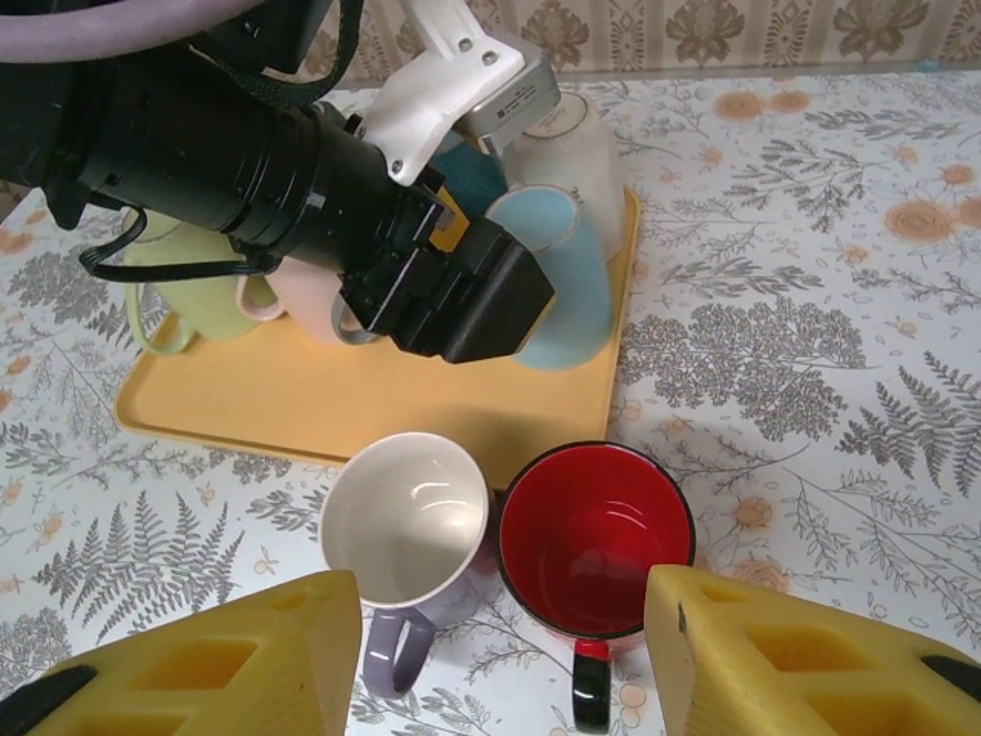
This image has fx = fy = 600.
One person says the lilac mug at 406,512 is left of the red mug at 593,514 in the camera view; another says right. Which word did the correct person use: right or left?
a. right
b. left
b
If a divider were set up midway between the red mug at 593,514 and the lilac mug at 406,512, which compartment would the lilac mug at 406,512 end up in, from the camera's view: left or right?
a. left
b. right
a
